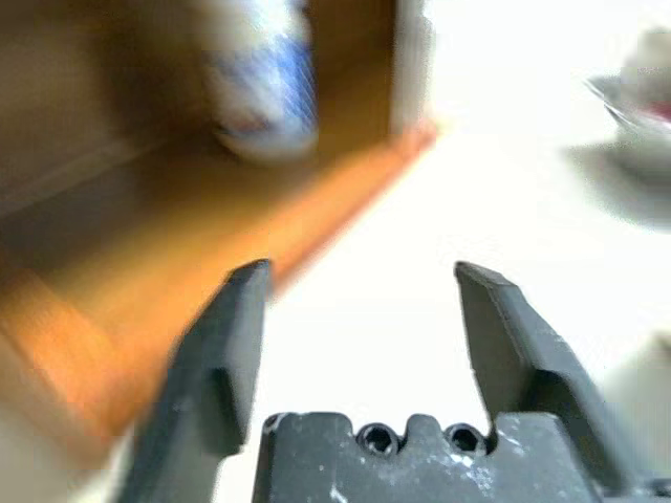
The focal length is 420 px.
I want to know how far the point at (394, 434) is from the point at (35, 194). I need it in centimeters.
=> 27.2 centimeters
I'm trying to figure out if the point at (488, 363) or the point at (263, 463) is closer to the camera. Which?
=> the point at (263, 463)
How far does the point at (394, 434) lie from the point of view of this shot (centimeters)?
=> 6.5 centimeters
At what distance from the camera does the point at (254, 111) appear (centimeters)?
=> 26.3 centimeters
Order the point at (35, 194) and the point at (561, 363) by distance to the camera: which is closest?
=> the point at (561, 363)
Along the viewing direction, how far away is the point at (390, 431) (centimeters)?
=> 6.6 centimeters
